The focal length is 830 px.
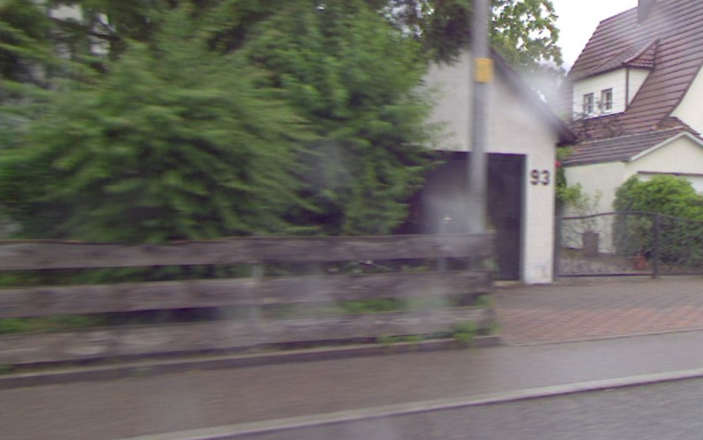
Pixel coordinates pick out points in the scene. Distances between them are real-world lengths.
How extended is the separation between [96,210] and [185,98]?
1082 millimetres

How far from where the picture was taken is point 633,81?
32.0 m

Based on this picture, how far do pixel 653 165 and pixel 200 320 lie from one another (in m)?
15.7

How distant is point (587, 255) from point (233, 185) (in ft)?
38.4

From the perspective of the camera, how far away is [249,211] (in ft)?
22.7

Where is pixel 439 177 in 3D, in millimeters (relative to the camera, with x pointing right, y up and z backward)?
(1450, 671, -13560)

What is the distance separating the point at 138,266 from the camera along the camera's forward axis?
6757mm

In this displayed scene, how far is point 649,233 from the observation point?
17.3 m

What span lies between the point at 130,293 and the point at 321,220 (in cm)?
243

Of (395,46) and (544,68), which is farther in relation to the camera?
(544,68)

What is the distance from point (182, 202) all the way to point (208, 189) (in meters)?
0.28

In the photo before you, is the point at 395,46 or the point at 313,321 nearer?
the point at 313,321

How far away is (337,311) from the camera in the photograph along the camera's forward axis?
670 cm

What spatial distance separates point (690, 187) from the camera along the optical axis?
16.2 meters

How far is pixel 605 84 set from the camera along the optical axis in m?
33.9

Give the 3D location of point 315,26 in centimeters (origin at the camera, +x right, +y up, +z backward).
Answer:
(-34, 176, -793)

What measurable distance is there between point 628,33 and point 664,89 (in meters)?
7.78

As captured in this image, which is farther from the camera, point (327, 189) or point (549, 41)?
point (549, 41)

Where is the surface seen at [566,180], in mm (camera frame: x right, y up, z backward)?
(5934, 1045, -22433)

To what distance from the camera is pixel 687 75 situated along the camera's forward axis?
94.4ft

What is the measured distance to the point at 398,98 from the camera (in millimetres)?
8157

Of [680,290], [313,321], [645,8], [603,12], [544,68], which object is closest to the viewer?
[313,321]

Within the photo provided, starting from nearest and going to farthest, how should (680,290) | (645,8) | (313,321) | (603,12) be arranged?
(313,321) < (680,290) < (645,8) < (603,12)
